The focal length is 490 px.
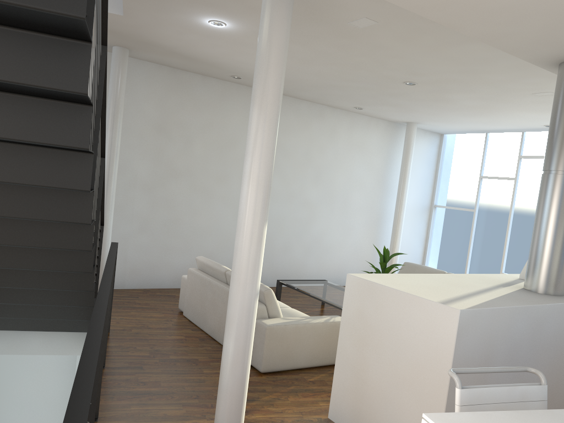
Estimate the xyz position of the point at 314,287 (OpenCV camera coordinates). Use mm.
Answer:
(338, 659, 5115)

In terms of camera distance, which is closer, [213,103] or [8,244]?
[8,244]

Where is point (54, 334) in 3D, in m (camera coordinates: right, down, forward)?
(-1.82, 0.88, 3.90)

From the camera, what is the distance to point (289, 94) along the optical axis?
19.4 ft

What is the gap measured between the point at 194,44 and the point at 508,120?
389 cm

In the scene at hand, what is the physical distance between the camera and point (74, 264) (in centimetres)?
275

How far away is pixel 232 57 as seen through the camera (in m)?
4.46

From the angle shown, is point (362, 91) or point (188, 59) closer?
point (188, 59)

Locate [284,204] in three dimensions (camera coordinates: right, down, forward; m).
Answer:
(0.03, -0.25, 6.21)

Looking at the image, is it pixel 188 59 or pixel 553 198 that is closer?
pixel 553 198

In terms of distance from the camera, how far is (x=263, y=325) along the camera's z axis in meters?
3.32

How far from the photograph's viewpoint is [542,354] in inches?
101

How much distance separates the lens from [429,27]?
10.2 feet

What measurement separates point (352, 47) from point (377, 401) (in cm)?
258

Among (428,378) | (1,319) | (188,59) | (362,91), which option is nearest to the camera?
(428,378)

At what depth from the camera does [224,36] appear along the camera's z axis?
3.84 meters

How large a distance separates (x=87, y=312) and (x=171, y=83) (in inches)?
108

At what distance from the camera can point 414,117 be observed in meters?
6.41

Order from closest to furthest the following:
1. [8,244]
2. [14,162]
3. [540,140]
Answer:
[14,162]
[8,244]
[540,140]

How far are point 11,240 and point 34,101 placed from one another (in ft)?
3.21

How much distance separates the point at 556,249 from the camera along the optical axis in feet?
9.28

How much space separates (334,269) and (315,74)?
296 centimetres

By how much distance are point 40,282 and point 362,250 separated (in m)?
4.88
